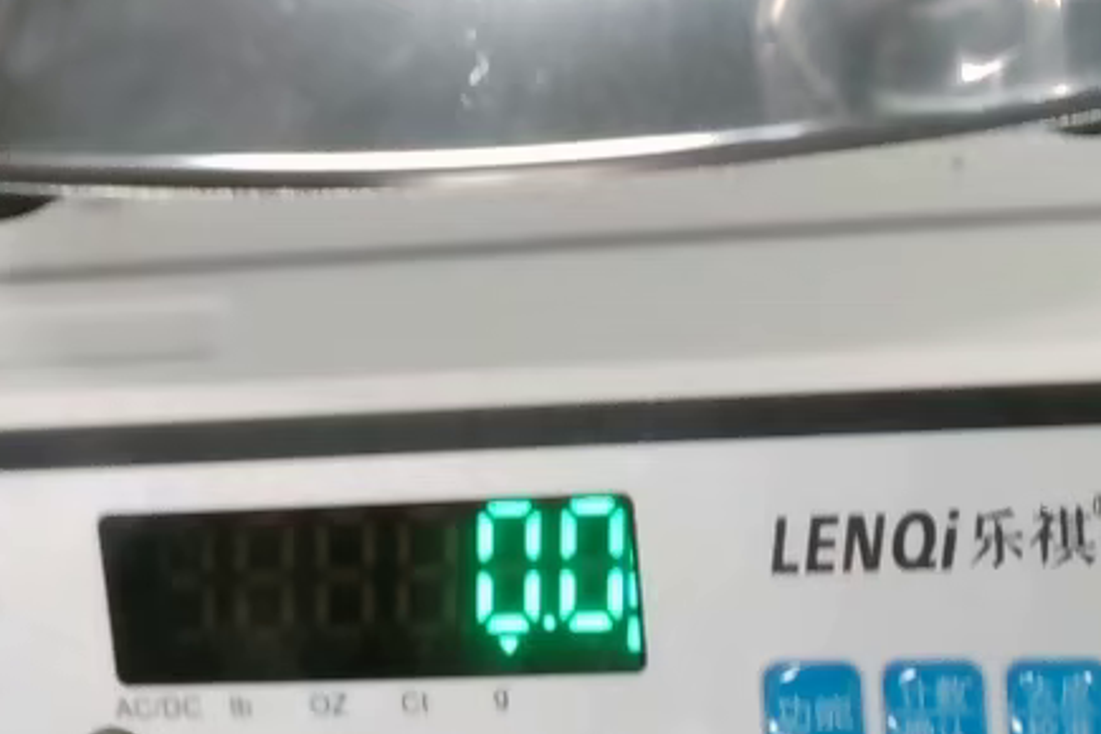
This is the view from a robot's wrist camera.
Does the green display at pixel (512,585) measure less than 1 cm in width? Format: JSON
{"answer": false}
Hey, the place where the balance at pixel (590,484) is: how would the green display at pixel (512,585) have to move to get there, in the camera's left/right, up/down and forward/back? Measure in cm. Use signs: + is right and up and forward. Format: JSON
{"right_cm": 1.1, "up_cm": 1.4, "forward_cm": -0.3}
